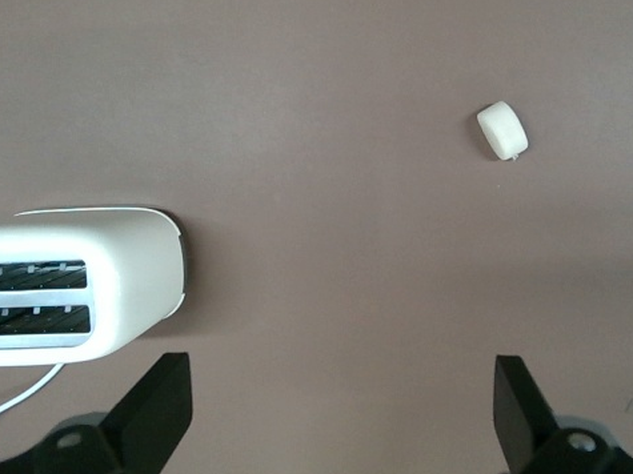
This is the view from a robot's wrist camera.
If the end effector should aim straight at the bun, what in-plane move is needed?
15.0 cm to the right, 9.5 cm up.
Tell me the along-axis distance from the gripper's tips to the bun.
41.1 cm.
